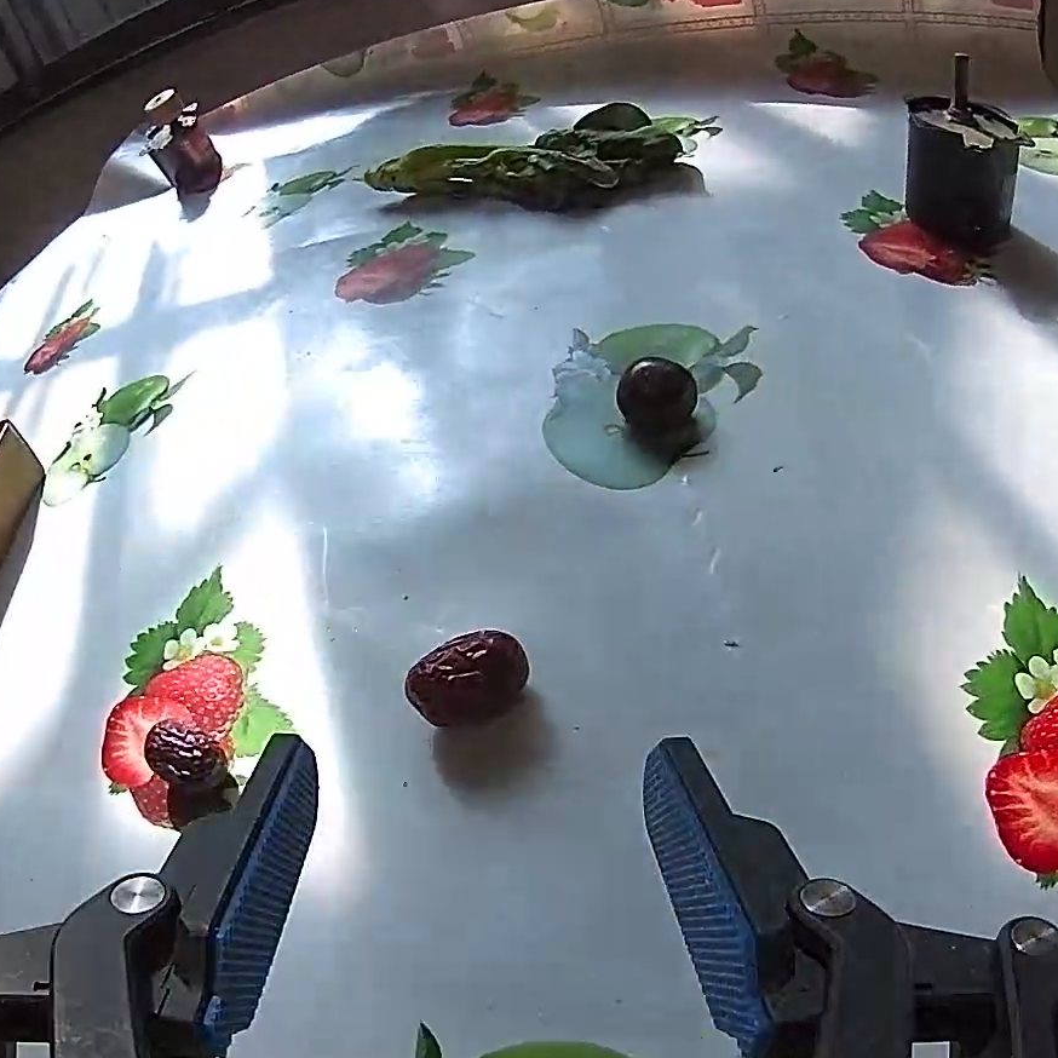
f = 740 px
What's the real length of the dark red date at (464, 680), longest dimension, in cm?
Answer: about 3 cm
